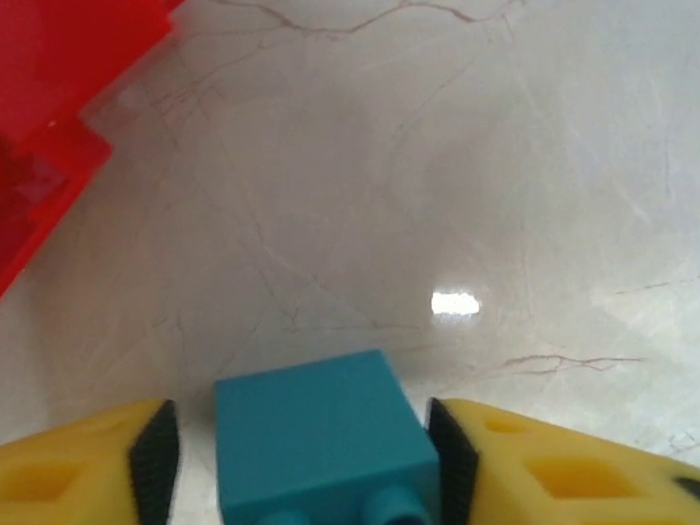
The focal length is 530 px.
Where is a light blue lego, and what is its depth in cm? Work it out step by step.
Position in the image: (328, 458)
Edge pixels: (217, 454), (433, 449)
Apparent size = sqrt((433 - 217)^2 + (454 - 449)^2) = 216 px
True size: about 3.1 cm
Distance = focal length * true size / apparent size = 530 * 3.1 / 216 = 7.6 cm
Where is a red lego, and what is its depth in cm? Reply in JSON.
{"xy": [14, 8], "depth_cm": 4.5}
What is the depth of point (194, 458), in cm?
10.1
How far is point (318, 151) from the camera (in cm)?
8.6
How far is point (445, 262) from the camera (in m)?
0.096
